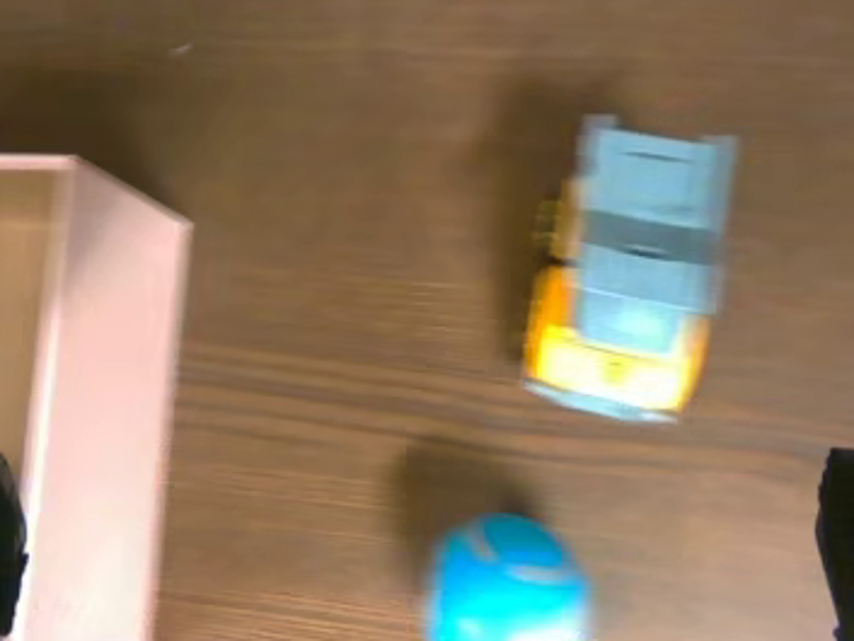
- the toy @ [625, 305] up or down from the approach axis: down
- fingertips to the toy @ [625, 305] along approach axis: 162 mm
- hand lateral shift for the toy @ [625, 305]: 77 mm right
